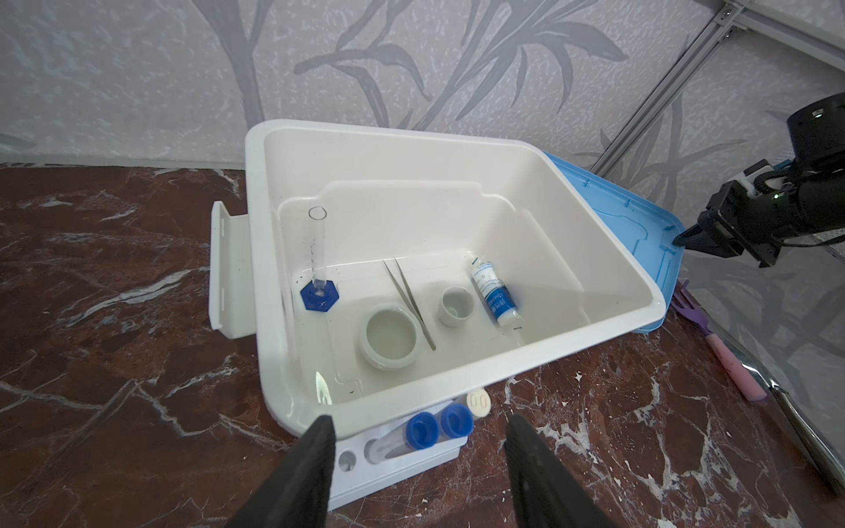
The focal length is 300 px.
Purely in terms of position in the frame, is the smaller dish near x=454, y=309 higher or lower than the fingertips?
Higher.

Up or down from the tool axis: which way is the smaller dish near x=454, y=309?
down

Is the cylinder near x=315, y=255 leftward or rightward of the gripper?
left

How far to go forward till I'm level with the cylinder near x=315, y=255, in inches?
9.9

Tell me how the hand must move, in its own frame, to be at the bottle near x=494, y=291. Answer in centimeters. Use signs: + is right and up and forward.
(+10.3, -12.4, +28.0)

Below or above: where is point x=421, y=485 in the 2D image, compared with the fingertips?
Below.

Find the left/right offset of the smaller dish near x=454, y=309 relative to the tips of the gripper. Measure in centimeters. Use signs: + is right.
+4.7

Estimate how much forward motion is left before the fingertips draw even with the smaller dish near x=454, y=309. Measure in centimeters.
25.2

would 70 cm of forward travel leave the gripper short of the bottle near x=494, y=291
No.

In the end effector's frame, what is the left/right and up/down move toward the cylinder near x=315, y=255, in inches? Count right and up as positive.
(-4.7, -2.4)

